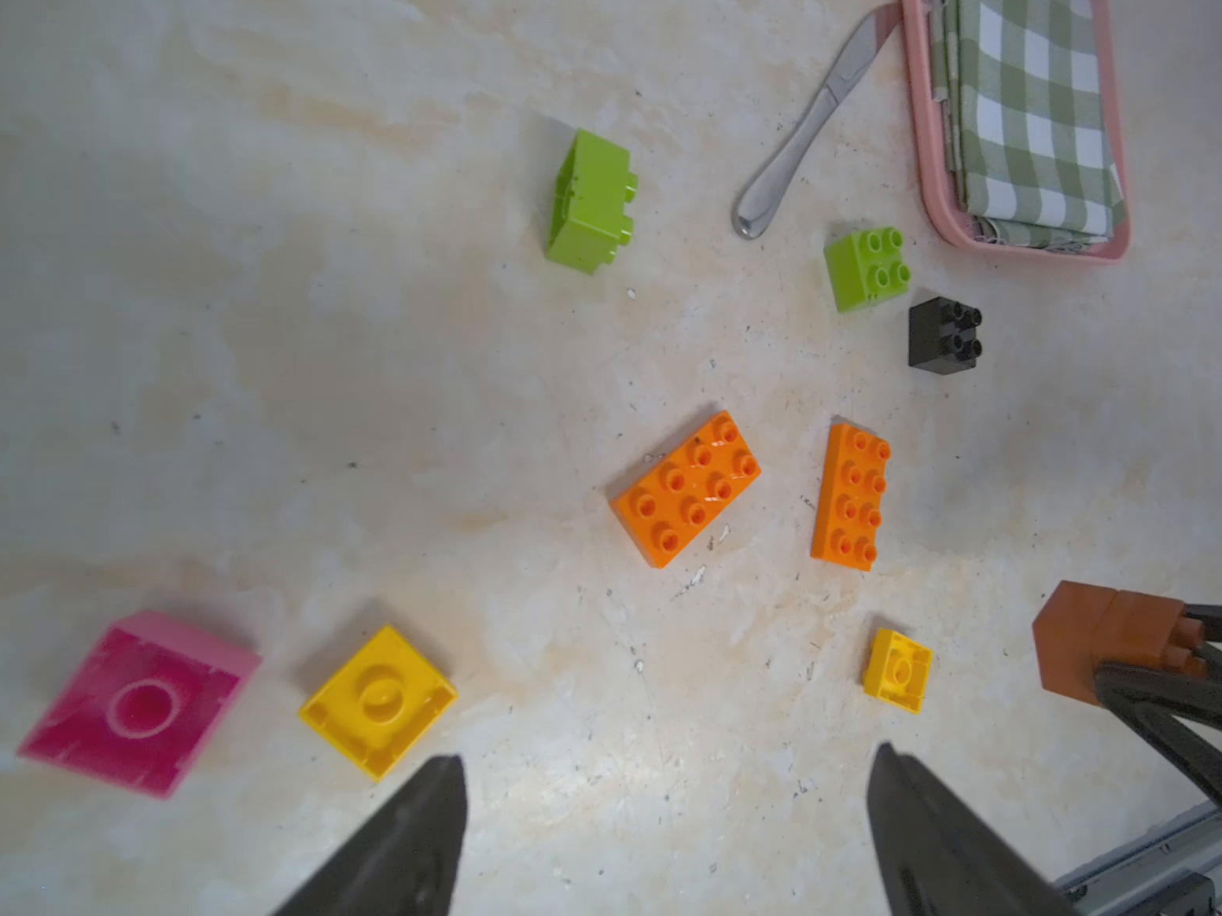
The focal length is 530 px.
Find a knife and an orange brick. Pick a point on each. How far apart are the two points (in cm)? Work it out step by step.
Knife: at (756, 206), depth: about 24.7 cm
Orange brick: at (667, 508), depth: about 21.1 cm
Difference in the image plane: about 13.7 cm
Depth difference = 24.7 - 21.1 = 3.6 cm
Total distance = sqrt(difference in the image plane^2 + depth difference^2) = sqrt(13.7^2 + 3.6^2) = 14.2 cm
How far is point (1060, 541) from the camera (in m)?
0.351
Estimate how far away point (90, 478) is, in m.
0.143
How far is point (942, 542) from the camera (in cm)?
29.8
